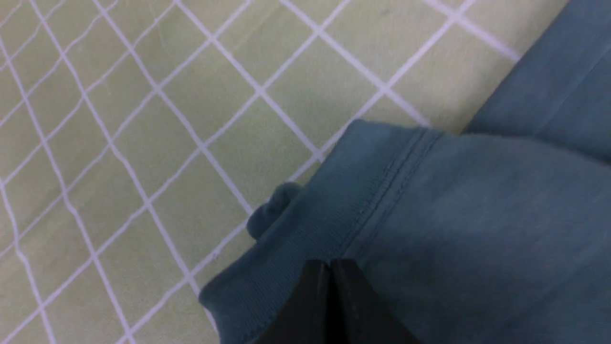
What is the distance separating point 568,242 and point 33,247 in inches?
11.35

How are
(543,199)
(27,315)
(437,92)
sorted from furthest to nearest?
1. (27,315)
2. (437,92)
3. (543,199)

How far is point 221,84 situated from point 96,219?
0.11 m

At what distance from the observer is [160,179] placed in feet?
0.81

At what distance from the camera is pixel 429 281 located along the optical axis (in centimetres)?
14.5

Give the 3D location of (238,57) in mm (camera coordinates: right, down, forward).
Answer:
(-43, -70, 249)

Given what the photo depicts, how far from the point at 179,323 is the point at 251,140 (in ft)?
0.33

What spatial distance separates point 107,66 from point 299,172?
17.0 cm

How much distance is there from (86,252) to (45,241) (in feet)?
0.12

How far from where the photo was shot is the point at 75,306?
24.4 cm

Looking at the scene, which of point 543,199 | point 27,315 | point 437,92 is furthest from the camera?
point 27,315

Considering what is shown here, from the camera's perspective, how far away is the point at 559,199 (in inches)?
5.39

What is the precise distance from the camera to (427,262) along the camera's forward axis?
0.15 meters

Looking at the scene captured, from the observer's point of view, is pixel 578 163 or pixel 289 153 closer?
pixel 578 163

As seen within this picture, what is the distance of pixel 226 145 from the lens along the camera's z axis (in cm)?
23.5

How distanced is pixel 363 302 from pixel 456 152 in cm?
8.3

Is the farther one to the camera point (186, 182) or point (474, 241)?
point (186, 182)

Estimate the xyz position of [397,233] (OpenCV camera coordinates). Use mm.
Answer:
(29, 19, 150)

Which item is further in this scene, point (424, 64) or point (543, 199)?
point (424, 64)

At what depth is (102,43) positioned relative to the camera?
0.30 m

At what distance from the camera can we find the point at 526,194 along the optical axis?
0.14m

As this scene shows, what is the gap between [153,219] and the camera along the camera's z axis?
24.1 cm

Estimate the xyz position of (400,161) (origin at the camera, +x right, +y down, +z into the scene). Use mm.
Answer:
(31, -7, 157)
